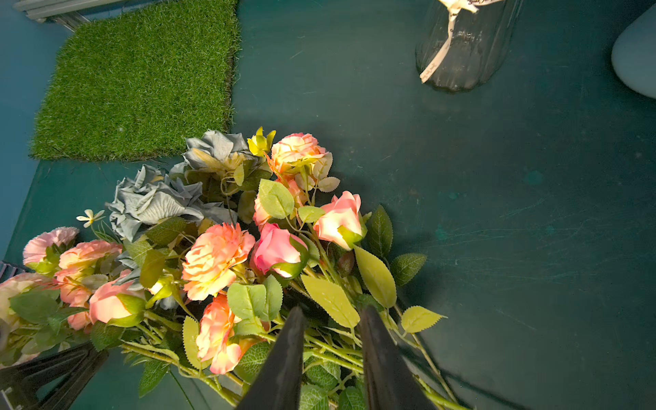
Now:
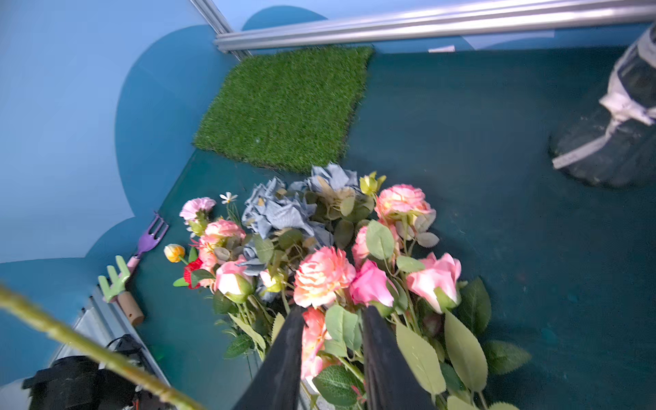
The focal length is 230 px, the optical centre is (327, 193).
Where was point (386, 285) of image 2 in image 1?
[290, 243]
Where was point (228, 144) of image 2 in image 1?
[84, 143]
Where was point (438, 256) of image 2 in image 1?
[339, 197]
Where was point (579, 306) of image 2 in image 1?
[458, 200]
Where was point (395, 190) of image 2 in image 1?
[283, 142]
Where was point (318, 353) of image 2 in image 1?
[230, 341]
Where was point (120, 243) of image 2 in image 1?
out of view
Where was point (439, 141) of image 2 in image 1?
[324, 82]
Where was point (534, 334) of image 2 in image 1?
[430, 238]
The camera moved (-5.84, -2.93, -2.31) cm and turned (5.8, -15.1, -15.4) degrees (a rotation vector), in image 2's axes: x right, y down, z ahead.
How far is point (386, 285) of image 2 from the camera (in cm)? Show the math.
Match in image 1: (290, 243)
Lens distortion: small
Without the rotation = (290, 243) rotated by (-5.8, 15.1, 15.4) degrees = (335, 263)
Parallax in x = 335 - 386 = -51 px
Pixels from centre = 335 - 327 = 8 px
Depth = (focal length * move right - pixels from centre * move ahead) / parallax = (230 * (-5.84) - 8 * (-2.31)) / (-51) = (-1343.2 - (-18.48)) / (-51) = -1324.72 / (-51) = 26.0 cm
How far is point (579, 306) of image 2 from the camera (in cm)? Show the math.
Match in image 1: (458, 200)
Lens distortion: small, but non-square pixels can throw off triangulation
Estimated depth ≈ 24.5 cm
